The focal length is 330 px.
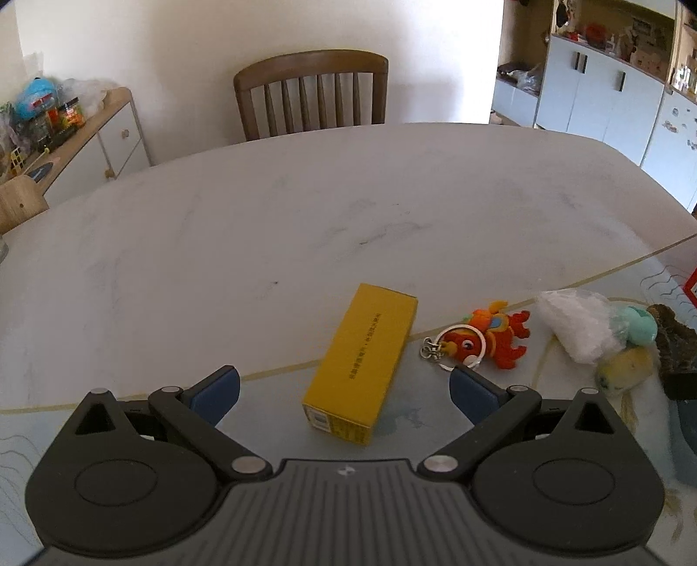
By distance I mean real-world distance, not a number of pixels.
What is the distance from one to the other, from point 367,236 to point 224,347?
12.6 centimetres

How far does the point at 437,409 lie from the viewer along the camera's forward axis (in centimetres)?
14.9

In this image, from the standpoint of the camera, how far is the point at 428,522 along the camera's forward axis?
4.3 centimetres

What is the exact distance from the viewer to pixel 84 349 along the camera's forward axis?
17.2cm

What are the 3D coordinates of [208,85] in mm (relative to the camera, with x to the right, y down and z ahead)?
(-413, -590, 780)

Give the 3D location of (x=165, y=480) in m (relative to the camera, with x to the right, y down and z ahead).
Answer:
(-0.036, 0.038, 0.048)

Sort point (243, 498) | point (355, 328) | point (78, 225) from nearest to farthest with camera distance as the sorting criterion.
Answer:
point (243, 498), point (355, 328), point (78, 225)

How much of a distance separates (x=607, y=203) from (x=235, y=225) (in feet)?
1.300

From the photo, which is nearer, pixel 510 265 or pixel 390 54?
pixel 510 265

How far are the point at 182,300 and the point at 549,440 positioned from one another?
0.214 m

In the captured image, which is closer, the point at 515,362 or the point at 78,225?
the point at 515,362

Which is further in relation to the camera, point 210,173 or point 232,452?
point 210,173

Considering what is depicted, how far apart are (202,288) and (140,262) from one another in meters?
0.077

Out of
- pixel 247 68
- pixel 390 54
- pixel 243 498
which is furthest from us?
pixel 390 54

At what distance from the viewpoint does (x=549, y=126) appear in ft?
6.297

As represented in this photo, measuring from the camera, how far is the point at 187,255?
0.230 m

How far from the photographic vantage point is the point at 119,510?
0.120 feet

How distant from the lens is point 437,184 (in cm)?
28.9

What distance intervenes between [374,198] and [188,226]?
0.161 meters

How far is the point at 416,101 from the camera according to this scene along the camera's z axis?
1.018 m

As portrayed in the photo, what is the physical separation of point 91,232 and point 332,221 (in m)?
0.262

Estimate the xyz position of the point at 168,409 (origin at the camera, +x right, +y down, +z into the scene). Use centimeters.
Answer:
(-5.0, 3.5, 7.7)

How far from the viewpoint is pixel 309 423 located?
0.482 ft
